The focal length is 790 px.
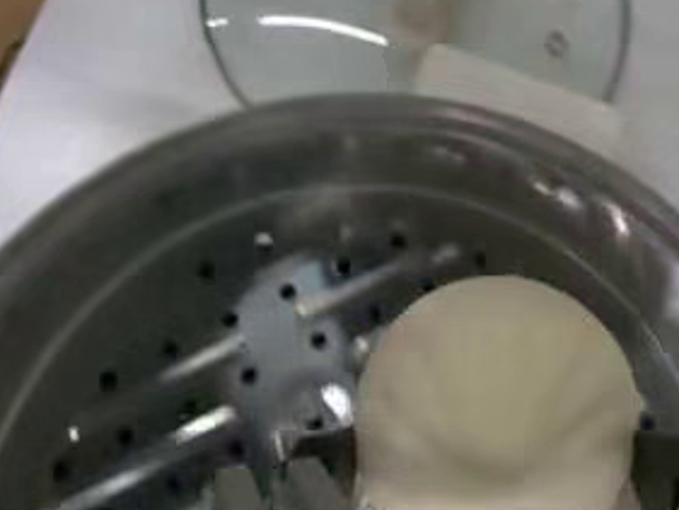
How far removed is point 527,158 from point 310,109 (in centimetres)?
8.1

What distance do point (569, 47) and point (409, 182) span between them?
0.269 metres

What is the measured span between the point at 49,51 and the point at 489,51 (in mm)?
268

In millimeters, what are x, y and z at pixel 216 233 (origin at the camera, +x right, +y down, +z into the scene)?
(-43, -8, 296)

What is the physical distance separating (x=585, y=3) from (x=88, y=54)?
0.318 m

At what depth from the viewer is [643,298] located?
279 mm

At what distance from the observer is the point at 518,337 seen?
225 millimetres

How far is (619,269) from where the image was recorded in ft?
0.924

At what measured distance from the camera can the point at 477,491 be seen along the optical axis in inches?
8.51

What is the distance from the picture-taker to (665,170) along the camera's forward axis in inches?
19.08

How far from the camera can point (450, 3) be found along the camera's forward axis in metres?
0.512

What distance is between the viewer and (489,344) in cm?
22.6

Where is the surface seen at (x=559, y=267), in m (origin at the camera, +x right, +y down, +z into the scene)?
(0.083, 0.005, 0.289)

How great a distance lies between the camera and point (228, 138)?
0.949ft

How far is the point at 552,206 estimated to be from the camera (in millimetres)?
287

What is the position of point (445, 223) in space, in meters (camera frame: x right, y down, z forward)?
(0.041, -0.012, 0.295)
